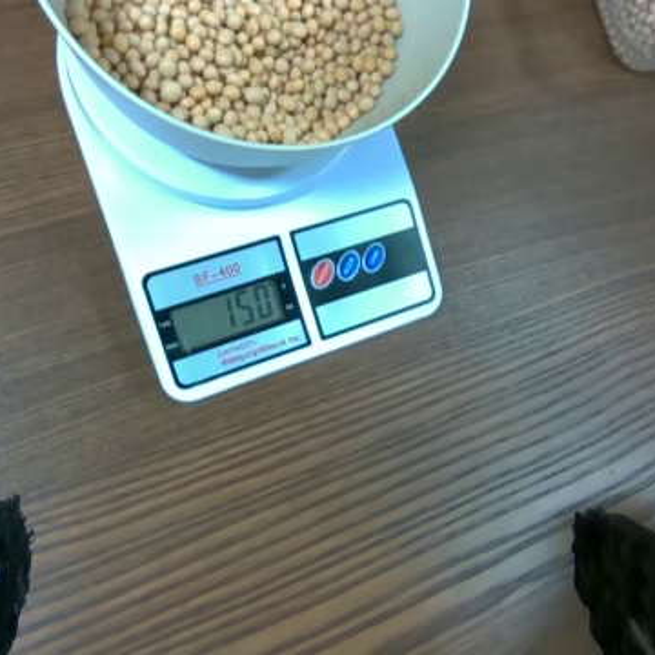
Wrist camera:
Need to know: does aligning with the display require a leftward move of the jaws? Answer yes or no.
yes

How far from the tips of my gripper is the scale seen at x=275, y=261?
about 20.3 cm

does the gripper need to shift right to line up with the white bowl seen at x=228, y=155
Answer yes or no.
no

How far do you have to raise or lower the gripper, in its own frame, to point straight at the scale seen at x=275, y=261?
2.4 cm down

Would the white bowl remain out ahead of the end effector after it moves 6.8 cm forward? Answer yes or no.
yes

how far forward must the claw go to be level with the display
about 18.5 cm

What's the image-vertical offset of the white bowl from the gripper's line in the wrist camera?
3.4 cm up

